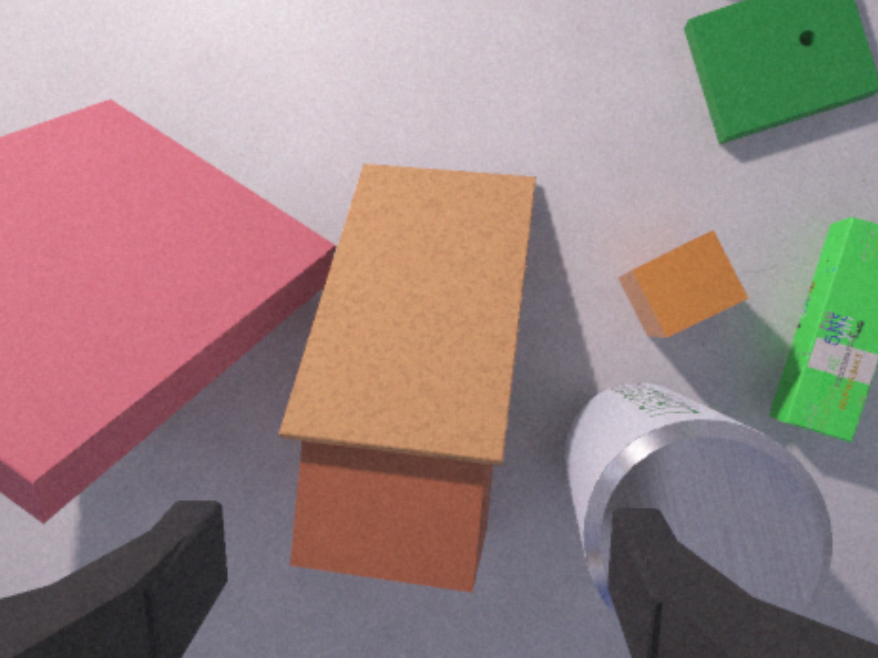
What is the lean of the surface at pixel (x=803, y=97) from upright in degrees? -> 90
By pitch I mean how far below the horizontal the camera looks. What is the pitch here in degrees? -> 82
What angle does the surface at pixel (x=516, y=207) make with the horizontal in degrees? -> 32
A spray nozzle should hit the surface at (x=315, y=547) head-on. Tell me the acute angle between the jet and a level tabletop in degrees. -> 90
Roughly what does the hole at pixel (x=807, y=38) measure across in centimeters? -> 0.7
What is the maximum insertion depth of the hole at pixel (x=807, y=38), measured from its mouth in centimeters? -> 0.7
